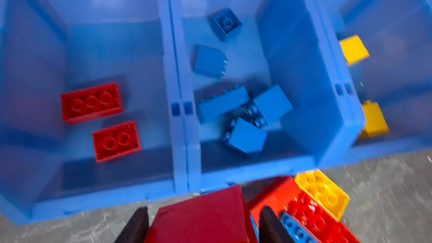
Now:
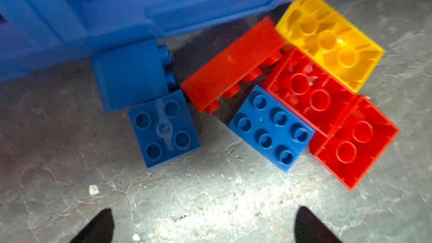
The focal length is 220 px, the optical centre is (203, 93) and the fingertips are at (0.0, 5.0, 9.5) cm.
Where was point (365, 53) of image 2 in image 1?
[340, 197]
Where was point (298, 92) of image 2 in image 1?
[307, 217]
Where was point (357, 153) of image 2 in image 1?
out of view
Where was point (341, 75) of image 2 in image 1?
[329, 209]
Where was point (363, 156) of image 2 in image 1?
out of view
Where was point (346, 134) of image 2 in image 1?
out of view
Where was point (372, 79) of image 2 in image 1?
[345, 209]
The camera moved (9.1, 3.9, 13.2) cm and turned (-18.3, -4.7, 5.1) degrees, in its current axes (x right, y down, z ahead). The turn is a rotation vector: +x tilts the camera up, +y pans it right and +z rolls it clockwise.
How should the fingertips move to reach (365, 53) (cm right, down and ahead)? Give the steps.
Same point in image 1: (340, 197)
Lens distortion: small, but non-square pixels can throw off triangulation
Depth by eye ≈ 14.0 cm
Right of the camera ≈ 10.4 cm
Down from the camera ≈ -2.4 cm
Offset = (right, down, depth) - fingertips = (10.4, -2.4, 14.0) - (0.0, 5.0, 9.5) = (10.4, -7.4, 4.5) cm
Would the fingertips close on that exact spot? no
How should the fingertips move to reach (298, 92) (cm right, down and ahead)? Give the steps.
Same point in image 1: (307, 217)
Lens distortion: small, but non-square pixels can throw off triangulation
Depth by eye ≈ 14.1 cm
Right of the camera = (x - centre x) · depth / focal length = (298 - 203) · 14.1 / 220 = 6.1 cm
Down from the camera = (y - centre y) · depth / focal length = (92 - 93) · 14.1 / 220 = -0.1 cm
Offset = (right, down, depth) - fingertips = (6.1, -0.1, 14.1) - (0.0, 5.0, 9.5) = (6.1, -5.1, 4.6) cm
Would the fingertips close on that exact spot? no
